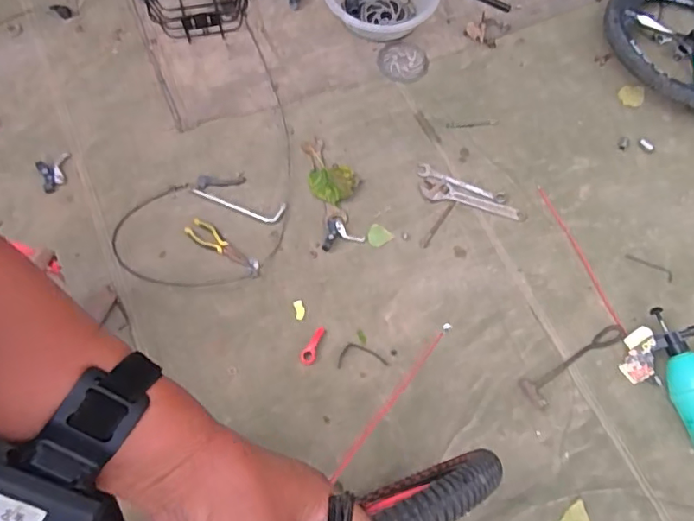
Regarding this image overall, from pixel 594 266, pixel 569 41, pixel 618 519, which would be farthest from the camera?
pixel 569 41

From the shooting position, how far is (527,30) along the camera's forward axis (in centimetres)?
154.7

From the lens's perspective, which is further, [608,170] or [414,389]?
[608,170]

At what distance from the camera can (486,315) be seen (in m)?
1.281

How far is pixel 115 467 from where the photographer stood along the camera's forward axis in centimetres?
29.1

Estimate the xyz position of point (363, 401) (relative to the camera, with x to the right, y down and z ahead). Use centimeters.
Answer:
(3.9, 32.1, 121.6)

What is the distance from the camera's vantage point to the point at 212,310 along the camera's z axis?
1.262 m

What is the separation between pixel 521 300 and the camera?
127.7 cm

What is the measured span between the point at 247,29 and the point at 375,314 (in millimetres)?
933

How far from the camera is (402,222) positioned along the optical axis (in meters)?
1.354

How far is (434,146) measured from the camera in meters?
1.435

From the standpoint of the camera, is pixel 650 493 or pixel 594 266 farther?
pixel 594 266

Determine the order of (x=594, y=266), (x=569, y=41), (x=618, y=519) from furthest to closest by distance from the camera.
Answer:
(x=569, y=41)
(x=594, y=266)
(x=618, y=519)

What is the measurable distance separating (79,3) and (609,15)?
1543 mm

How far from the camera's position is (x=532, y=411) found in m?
1.190

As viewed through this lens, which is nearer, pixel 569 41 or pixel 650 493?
pixel 650 493

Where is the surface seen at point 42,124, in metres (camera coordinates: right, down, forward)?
(-0.796, -0.358, 1.429)

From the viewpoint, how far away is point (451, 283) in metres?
1.308

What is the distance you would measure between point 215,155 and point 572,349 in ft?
3.344

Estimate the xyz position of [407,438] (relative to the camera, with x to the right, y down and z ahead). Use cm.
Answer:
(13.6, 39.5, 118.3)

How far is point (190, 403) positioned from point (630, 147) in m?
1.463

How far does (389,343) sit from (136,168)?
791mm

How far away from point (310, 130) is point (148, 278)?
561 mm
